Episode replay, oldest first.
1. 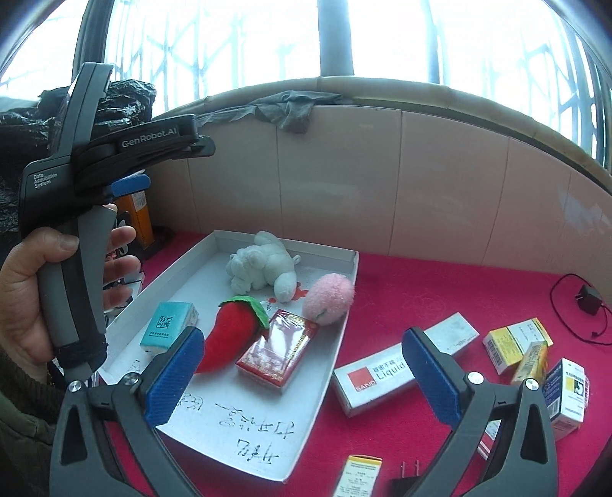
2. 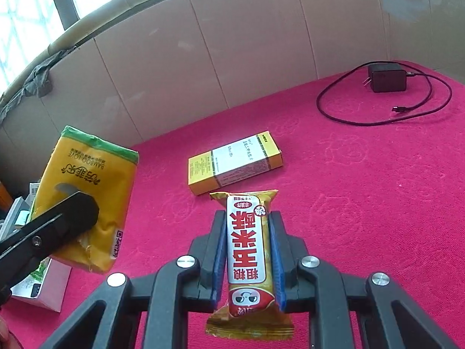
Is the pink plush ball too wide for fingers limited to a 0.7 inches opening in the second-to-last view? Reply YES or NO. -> YES
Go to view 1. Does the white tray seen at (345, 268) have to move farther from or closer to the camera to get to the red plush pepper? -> closer
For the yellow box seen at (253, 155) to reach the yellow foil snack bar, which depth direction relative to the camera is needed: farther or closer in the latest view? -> closer
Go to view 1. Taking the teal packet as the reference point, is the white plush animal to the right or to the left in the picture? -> right
